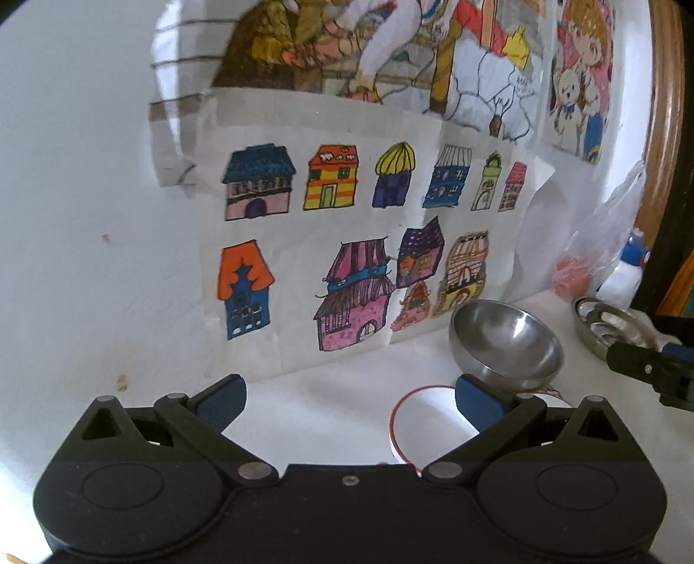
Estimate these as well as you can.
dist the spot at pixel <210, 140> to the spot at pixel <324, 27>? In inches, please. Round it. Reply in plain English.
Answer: A string stretched from the spot at pixel <210, 140> to the spot at pixel <324, 27> would measure 4 inches.
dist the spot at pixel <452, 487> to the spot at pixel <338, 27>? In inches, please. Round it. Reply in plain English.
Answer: A string stretched from the spot at pixel <452, 487> to the spot at pixel <338, 27> would measure 9 inches.
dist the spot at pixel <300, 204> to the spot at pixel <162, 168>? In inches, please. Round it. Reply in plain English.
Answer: A string stretched from the spot at pixel <300, 204> to the spot at pixel <162, 168> would measure 4 inches.
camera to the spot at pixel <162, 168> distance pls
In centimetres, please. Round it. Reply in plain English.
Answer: Seen from the camera, the spot at pixel <162, 168> lies at a depth of 16 centimetres.
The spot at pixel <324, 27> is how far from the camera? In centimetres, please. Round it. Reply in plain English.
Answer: Seen from the camera, the spot at pixel <324, 27> lies at a depth of 15 centimetres.
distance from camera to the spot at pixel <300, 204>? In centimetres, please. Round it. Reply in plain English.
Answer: In camera coordinates, the spot at pixel <300, 204> has a depth of 22 centimetres.
